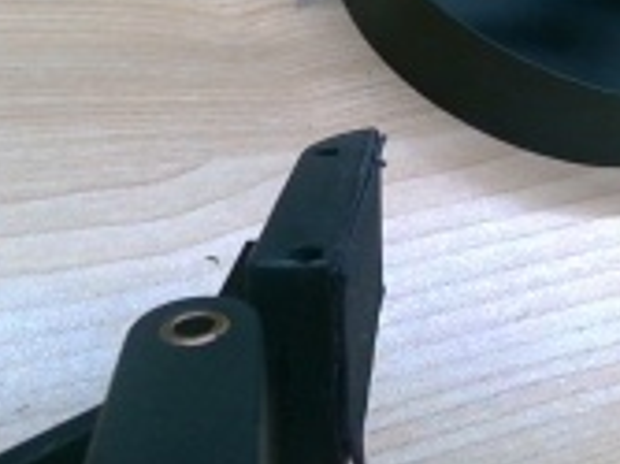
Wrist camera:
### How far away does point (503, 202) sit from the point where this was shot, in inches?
Roughly 8.0 inches

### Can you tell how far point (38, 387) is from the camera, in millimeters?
Roughly 167 millimeters

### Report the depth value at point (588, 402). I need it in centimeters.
Roughly 17.7 centimeters

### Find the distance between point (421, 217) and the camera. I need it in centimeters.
Roughly 19.7 centimeters

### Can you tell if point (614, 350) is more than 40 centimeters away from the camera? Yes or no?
No

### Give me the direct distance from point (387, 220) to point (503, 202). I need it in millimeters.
Roughly 31 millimeters

